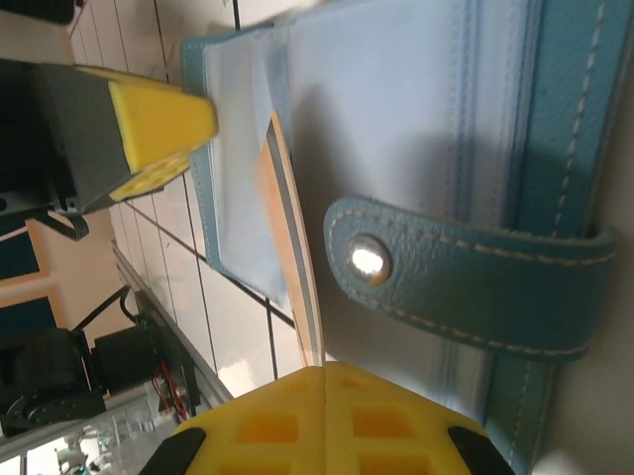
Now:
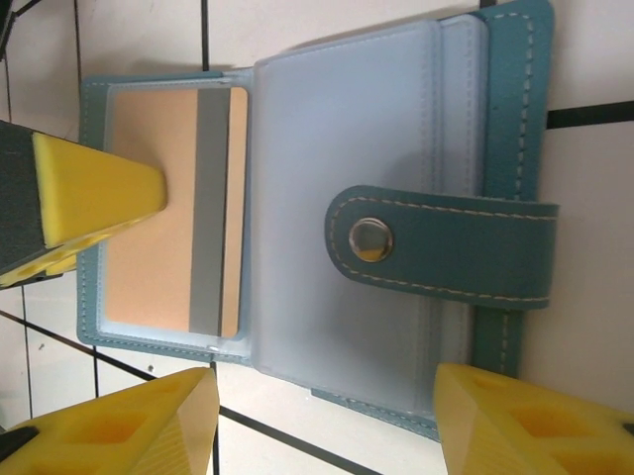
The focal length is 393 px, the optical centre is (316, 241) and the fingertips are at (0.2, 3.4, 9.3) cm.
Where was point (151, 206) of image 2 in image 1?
[205, 134]
